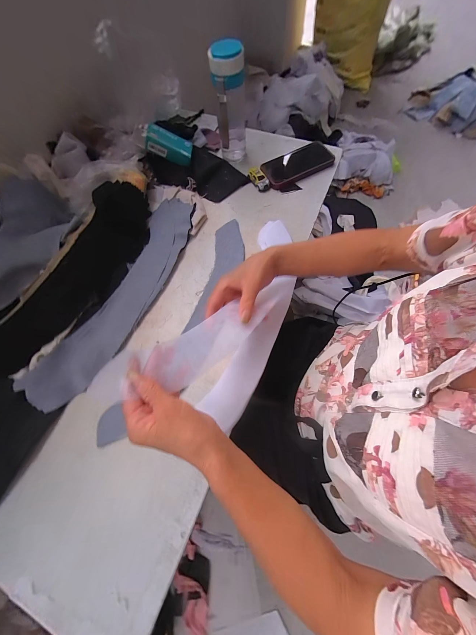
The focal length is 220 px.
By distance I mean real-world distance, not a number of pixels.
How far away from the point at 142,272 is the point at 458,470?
48.6 centimetres

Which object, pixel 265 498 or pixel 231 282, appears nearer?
pixel 265 498

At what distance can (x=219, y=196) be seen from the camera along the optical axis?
0.519 meters

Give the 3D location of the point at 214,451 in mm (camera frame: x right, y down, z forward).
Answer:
(-22, 126, 206)

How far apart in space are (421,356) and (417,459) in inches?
3.30

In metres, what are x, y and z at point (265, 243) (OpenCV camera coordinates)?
(0.057, -0.154, 0.458)

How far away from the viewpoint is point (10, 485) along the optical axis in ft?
1.136

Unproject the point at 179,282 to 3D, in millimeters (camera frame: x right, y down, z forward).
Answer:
(-118, -69, 443)

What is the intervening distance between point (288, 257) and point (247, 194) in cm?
27.8

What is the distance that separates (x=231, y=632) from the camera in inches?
22.73

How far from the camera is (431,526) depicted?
14.8 cm

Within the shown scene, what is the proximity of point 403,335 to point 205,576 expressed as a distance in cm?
85.1

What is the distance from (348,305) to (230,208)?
0.511 meters

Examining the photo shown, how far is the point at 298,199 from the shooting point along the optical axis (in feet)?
1.653

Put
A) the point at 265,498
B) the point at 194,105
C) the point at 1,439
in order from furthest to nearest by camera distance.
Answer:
the point at 194,105 > the point at 1,439 > the point at 265,498

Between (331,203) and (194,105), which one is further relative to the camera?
(331,203)

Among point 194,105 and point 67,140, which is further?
point 194,105

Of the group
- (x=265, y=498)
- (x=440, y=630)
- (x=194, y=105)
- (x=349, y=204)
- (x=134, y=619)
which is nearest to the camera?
(x=440, y=630)

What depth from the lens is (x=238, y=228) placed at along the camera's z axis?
47.9 centimetres

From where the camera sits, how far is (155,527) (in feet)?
1.040

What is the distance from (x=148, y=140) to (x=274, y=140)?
30.9 cm

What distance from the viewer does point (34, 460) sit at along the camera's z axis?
35.3 centimetres

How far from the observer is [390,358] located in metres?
0.222
